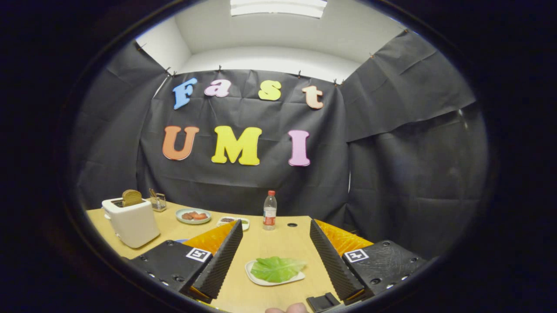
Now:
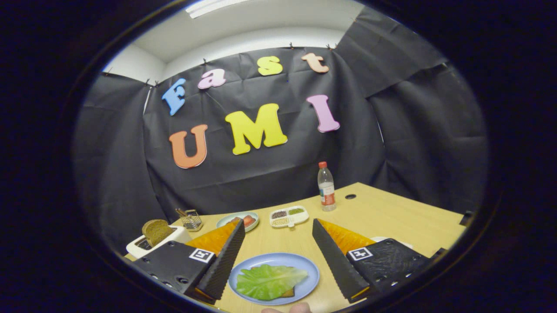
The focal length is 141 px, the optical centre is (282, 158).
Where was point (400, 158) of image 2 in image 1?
[359, 203]
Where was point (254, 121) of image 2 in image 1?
[237, 138]
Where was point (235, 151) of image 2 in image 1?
[213, 159]
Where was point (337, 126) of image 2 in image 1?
[306, 163]
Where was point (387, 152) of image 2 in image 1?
[349, 197]
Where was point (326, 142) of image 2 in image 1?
[292, 175]
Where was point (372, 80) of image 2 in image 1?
[359, 125]
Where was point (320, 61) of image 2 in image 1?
[318, 96]
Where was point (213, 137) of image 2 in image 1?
[200, 141]
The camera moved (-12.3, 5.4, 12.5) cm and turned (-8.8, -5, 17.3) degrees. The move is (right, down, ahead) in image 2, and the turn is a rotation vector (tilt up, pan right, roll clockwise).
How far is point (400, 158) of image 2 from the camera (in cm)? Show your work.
Same point in image 1: (359, 203)
Lens distortion: too large to triangulate
Depth ~ 73.0 cm
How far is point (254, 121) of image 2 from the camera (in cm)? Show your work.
Same point in image 1: (237, 138)
Lens distortion: too large to triangulate
Depth ~ 86.7 cm
